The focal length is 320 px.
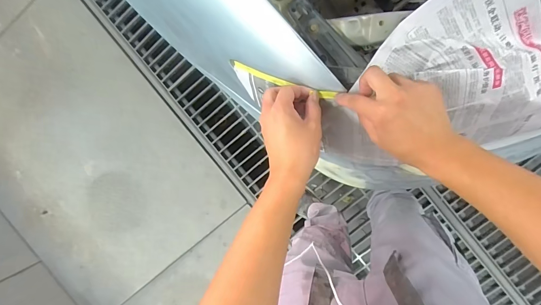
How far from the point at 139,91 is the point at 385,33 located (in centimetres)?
110.5

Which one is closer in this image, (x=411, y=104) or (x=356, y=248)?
(x=411, y=104)

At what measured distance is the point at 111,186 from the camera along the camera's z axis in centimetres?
133.0

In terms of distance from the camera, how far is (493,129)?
511mm

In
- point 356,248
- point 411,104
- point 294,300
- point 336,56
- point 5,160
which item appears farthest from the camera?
point 5,160

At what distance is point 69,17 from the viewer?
4.243 ft

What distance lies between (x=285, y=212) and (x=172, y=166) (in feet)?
3.393

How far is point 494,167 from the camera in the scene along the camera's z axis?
12.73 inches

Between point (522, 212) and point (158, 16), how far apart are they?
57.7 centimetres

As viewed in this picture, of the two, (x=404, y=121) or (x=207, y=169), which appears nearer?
(x=404, y=121)

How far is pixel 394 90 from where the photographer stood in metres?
0.366

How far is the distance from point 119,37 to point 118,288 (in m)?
1.032

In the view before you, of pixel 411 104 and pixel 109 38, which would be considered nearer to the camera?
pixel 411 104

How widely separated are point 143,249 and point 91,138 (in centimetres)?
51.3

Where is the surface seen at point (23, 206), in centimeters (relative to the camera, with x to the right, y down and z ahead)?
(-101.1, 22.1, 131.0)

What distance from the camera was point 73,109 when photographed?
4.430 feet

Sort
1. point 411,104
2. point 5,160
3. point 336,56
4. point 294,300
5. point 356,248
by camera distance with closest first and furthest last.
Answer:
1. point 411,104
2. point 336,56
3. point 294,300
4. point 356,248
5. point 5,160

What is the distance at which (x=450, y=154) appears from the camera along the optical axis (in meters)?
0.344

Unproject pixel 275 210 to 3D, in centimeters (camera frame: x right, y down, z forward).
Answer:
(0.6, 6.4, 35.6)

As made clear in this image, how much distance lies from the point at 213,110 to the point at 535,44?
1030 mm

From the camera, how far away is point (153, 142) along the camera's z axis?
1.310m

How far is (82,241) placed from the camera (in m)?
1.316

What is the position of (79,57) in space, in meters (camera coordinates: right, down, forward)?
(-0.794, -0.395, 1.330)
